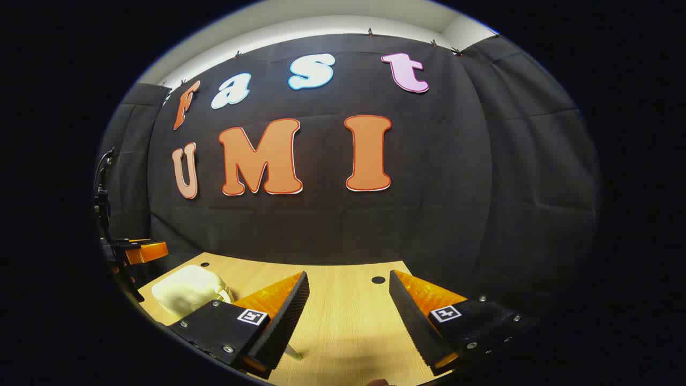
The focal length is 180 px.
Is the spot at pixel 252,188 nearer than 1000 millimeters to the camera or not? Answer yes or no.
yes
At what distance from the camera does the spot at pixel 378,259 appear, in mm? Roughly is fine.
739 millimeters
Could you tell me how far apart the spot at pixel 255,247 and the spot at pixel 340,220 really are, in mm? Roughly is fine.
432 millimeters
